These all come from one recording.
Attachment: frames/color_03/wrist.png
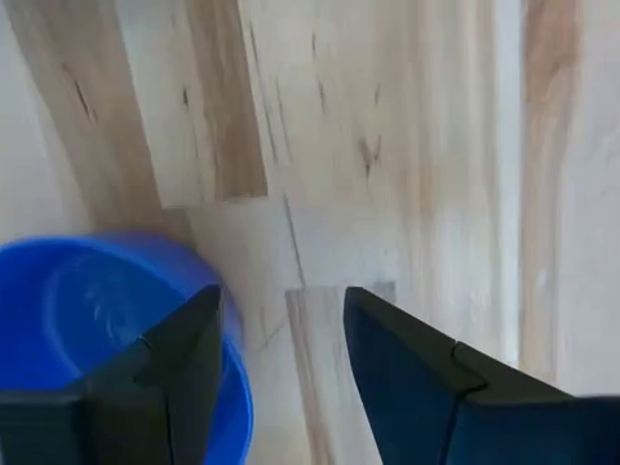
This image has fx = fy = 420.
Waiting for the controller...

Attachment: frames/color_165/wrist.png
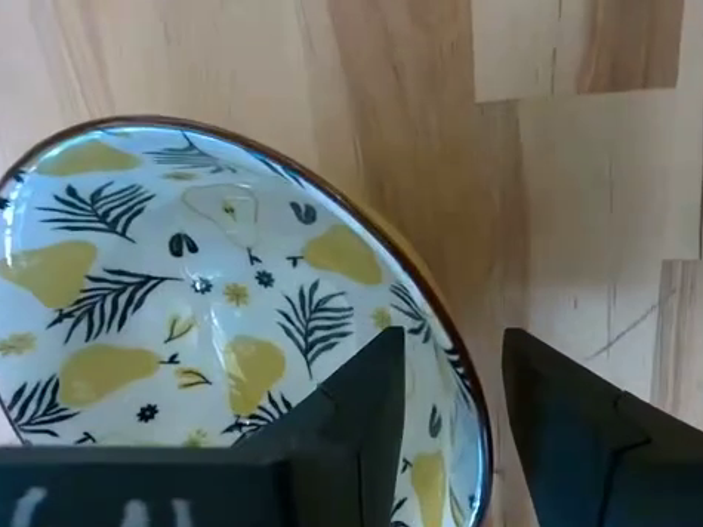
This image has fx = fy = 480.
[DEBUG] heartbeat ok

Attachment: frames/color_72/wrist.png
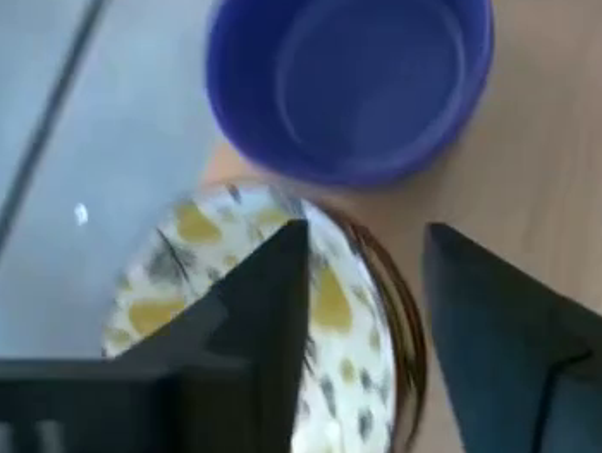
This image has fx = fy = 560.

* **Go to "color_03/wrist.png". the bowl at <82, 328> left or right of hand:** Left.
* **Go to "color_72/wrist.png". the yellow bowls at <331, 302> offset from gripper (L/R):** Left: 9 mm.
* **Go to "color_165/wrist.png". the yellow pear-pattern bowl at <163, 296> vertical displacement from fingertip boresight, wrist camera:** Up: 2 mm.
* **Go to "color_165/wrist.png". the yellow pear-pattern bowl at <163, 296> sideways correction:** Left: 82 mm.
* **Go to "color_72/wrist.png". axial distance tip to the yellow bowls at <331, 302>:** 64 mm.
